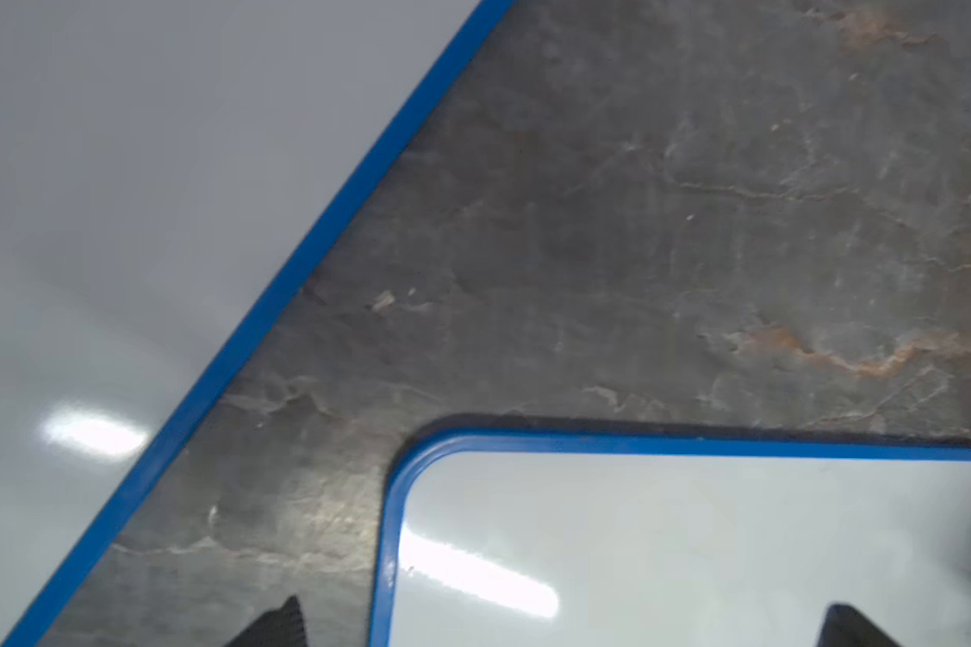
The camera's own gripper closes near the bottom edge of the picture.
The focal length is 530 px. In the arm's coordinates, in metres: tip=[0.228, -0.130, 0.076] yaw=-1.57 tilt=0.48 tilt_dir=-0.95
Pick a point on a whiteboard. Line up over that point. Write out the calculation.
Whiteboard: pixel (608, 580)
Spot straight below the gripper: (462, 490)
Error right in the picture ≈ 0.048 m
Error up in the picture ≈ -0.039 m
Picture right, in the arm's axes = (cos(yaw), sin(yaw)) = (cos(-1.57), sin(-1.57)) = (0.001, -1.000)
Picture up, in the arm's axes = (-sin(yaw), cos(yaw)) = (1.000, 0.001)
Move = error right × picture right + error up × picture up = 0.048 × (0.001, -1.000) + (-0.039) × (1.000, 0.001) = (-0.039, -0.048) m
Target = tip + move = (0.228, -0.130) + (-0.039, -0.048) = (0.189, -0.178) m
Distance to move = √((-0.039)² + (-0.048)²) = 0.062 m
Lined up before the move (within 0.02 m)? 0.062 ≥ 0.02, so no
